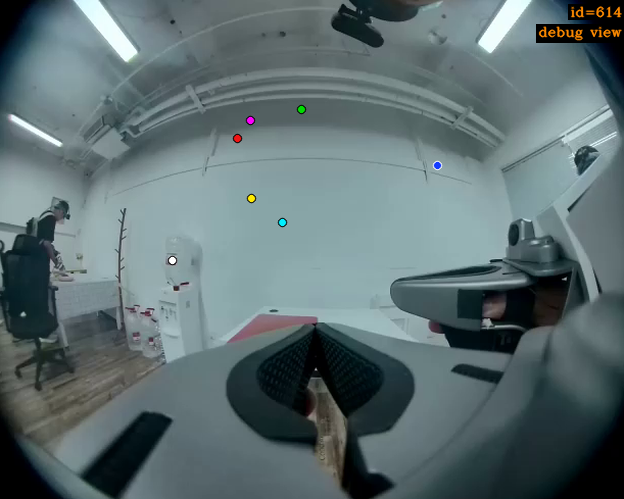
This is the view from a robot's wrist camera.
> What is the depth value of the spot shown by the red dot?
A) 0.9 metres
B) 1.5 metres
B
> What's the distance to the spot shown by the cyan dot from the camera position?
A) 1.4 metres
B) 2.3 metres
A
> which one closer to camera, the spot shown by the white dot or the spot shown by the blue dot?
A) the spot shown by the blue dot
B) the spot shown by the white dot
B
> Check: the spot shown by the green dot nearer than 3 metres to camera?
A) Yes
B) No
A
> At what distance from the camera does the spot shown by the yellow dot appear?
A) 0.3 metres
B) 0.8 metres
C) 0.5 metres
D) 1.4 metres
D
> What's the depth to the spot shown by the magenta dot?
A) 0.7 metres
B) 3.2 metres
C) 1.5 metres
C
